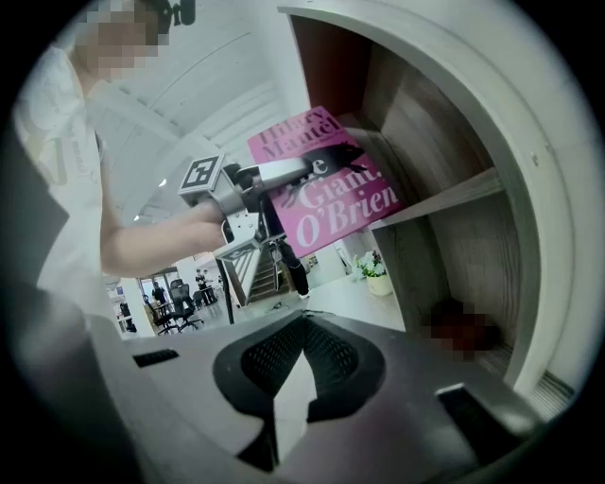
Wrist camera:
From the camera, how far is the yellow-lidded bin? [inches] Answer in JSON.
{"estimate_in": null}
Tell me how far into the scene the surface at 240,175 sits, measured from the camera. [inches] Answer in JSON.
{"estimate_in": 7}
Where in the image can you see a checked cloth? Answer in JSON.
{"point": null}
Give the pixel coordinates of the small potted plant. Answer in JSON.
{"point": [371, 269]}
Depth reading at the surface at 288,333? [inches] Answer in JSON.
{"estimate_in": 3}
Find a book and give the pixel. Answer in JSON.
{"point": [325, 185]}
